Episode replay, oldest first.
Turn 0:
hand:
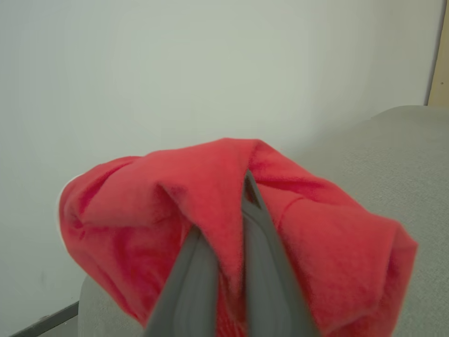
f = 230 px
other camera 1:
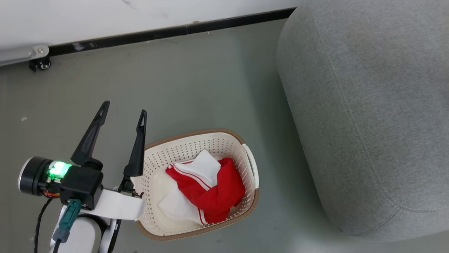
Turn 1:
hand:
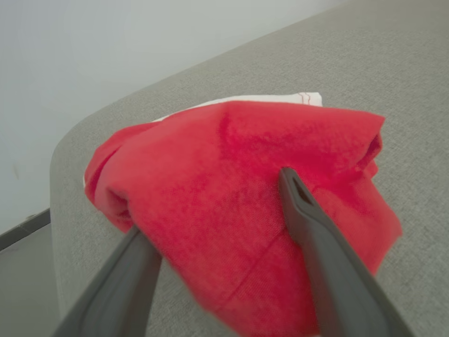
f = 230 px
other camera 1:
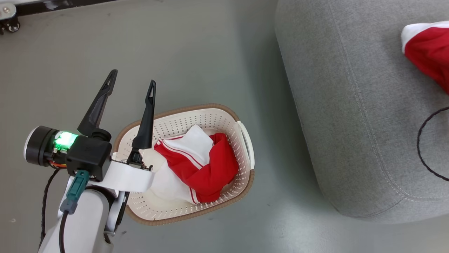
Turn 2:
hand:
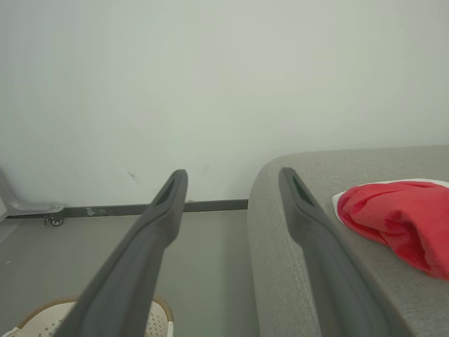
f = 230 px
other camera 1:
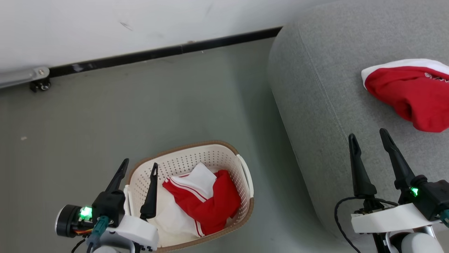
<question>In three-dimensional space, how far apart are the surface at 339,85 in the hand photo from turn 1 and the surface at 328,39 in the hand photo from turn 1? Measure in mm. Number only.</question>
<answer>113</answer>
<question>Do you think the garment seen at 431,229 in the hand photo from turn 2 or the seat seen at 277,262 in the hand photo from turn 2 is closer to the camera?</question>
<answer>garment</answer>
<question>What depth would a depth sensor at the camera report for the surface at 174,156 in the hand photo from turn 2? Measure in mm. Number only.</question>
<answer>824</answer>
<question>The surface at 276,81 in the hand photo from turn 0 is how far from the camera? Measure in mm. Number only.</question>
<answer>707</answer>
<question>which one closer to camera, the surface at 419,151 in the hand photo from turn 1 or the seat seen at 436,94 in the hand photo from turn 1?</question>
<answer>surface at 419,151 in the hand photo from turn 1</answer>
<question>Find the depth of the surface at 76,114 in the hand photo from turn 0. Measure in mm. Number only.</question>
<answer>533</answer>
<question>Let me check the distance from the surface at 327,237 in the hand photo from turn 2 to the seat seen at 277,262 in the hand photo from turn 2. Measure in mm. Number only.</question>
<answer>291</answer>
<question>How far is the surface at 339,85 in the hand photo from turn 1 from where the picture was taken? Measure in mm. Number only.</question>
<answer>251</answer>
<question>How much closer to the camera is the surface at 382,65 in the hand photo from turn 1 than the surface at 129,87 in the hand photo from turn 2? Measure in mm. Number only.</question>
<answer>453</answer>
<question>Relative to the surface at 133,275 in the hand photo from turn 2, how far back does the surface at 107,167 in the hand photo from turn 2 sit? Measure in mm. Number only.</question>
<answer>780</answer>
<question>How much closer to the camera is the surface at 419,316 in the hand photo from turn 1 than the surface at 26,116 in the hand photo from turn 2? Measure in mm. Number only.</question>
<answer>640</answer>
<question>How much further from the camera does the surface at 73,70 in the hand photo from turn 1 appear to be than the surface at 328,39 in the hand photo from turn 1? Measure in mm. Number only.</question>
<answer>196</answer>
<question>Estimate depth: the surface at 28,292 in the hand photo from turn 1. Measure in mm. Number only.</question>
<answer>559</answer>
